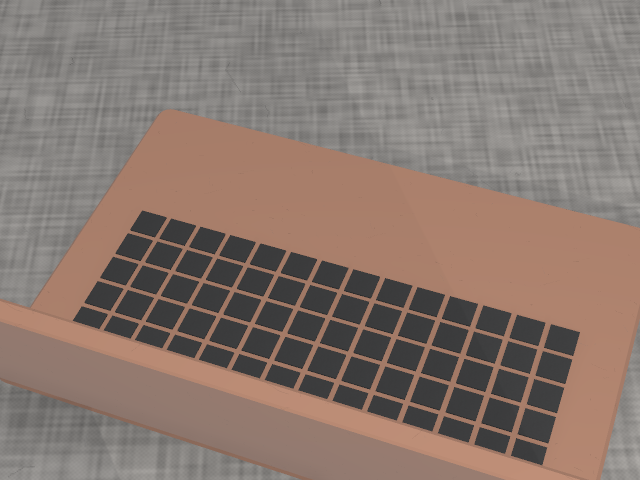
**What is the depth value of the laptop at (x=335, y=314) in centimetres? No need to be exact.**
65

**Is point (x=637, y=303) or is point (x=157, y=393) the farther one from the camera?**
point (x=637, y=303)

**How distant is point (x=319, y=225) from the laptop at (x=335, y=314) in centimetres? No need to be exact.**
7

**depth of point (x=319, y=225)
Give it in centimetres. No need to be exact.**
69

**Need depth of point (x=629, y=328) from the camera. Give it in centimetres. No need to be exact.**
64

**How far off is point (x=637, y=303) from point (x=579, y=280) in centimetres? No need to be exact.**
3

